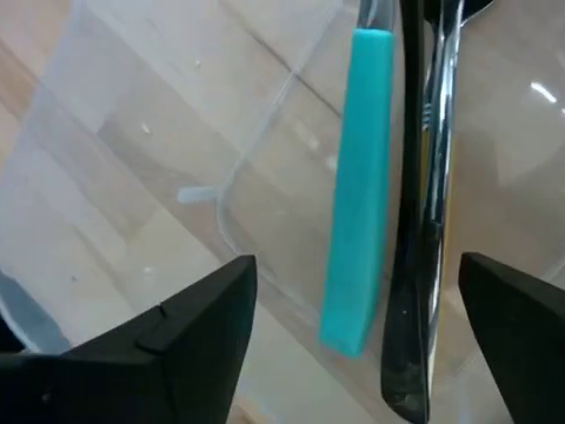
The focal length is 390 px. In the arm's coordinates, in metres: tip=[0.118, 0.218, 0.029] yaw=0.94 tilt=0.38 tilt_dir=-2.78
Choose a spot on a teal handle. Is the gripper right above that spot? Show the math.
Teal handle: at (360, 198)
Going straight down, the gripper lands at: (377, 264)
Offset right in the picture ≈ -0.005 m
Offset up in the picture ≈ 0.021 m
Picture right, in the arm's axes = (cos(yaw), sin(yaw)) = (cos(0.94), sin(0.94)) = (0.590, 0.808)
Picture up, in the arm's axes = (-sin(yaw), cos(yaw)) = (-0.808, 0.590)
Move = offset right * picture right + offset up * picture up = -0.005 * (0.590, 0.808) + 0.021 * (-0.808, 0.590) = (-0.020, 0.008) m
Goal = tip + move = (0.118, 0.218) + (-0.020, 0.008) = (0.098, 0.226) m
Length of the move = sqrt((-0.020)^2 + 0.008^2) = 0.022 m
Lined up (within 0.02 m)? 0.022 >= 0.02, so no
